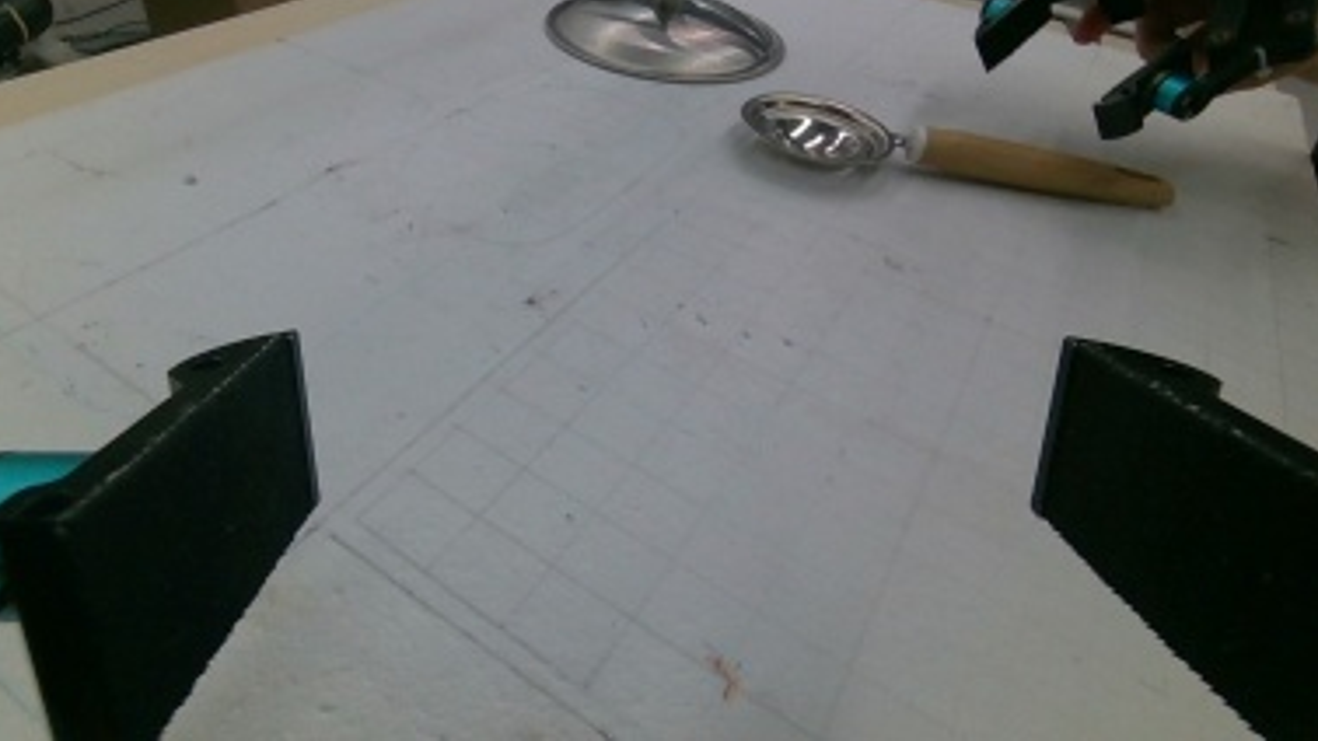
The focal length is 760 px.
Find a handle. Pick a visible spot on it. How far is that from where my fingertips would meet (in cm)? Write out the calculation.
Where the fingertips would meet: at (662, 372), depth ≈ 11.4 cm
Handle: at (970, 155), depth ≈ 35.3 cm
Ahead = object depth − fingertip depth = 35.3 − 11.4 = 23.9 cm
Right of the fingertips ≈ 16.4 cm
Down from the fingertips ≈ -8.5 cm
Total distance = √(ahead² + right² + down²) = √(23.9² + 16.4² + (-8.5)²) = 30.2 cm
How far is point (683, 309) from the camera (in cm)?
26.8
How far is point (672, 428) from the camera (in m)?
0.23
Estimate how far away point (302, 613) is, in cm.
17.1
